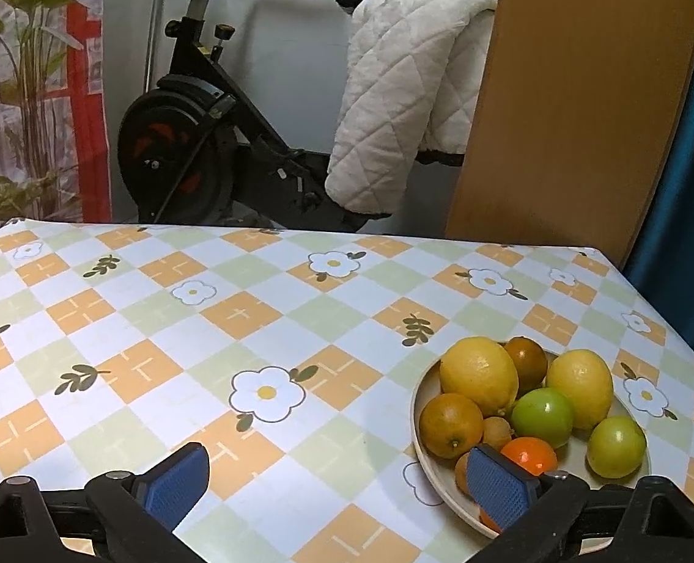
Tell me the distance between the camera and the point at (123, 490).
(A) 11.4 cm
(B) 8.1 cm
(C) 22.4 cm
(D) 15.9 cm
(B) 8.1 cm
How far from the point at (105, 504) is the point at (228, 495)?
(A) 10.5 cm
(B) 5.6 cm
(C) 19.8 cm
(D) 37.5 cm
(C) 19.8 cm
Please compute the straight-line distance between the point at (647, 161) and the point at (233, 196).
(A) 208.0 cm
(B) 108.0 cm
(B) 108.0 cm
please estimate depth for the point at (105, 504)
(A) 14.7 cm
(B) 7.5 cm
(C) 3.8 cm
(B) 7.5 cm
